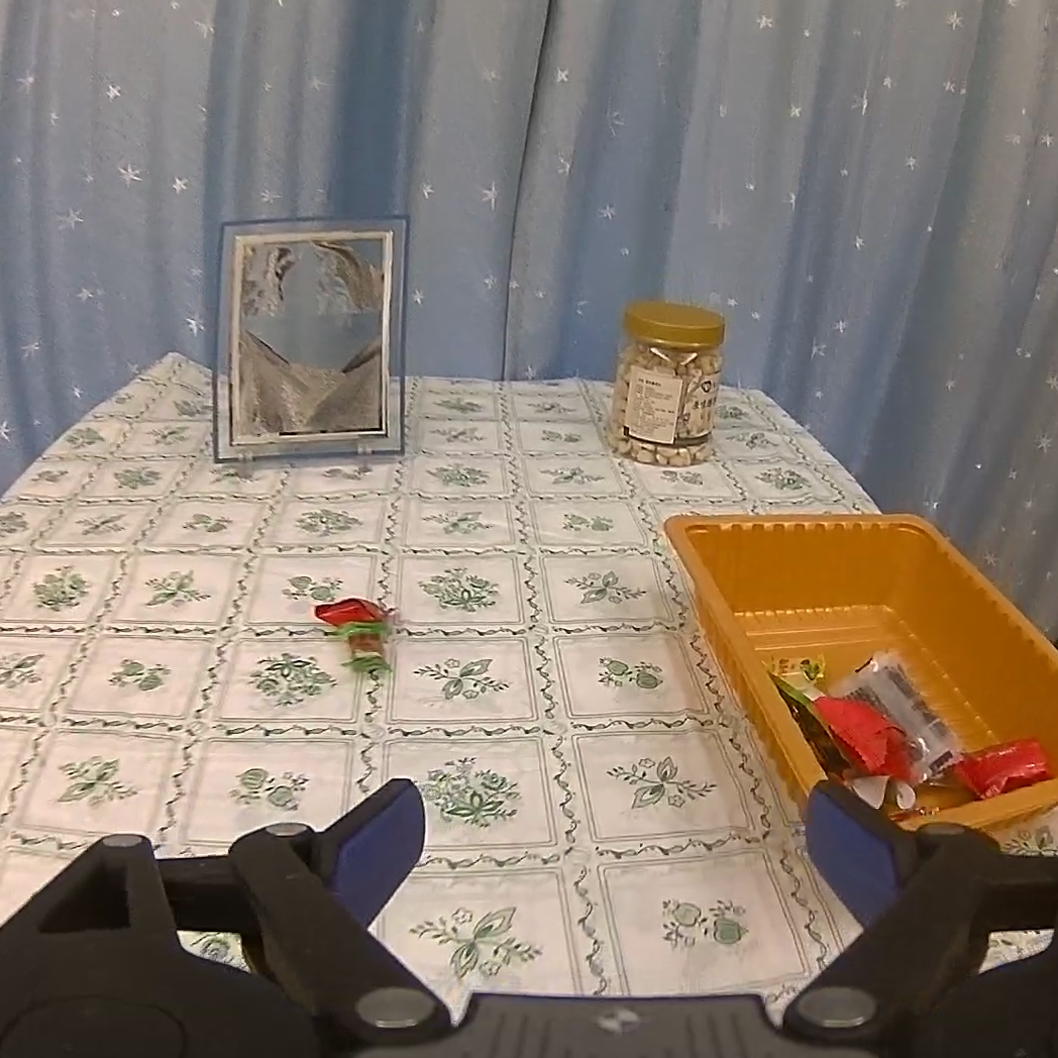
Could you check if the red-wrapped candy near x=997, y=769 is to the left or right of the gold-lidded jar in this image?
Right

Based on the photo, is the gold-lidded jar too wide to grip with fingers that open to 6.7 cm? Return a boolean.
True

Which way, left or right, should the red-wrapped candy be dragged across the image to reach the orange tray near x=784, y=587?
Left

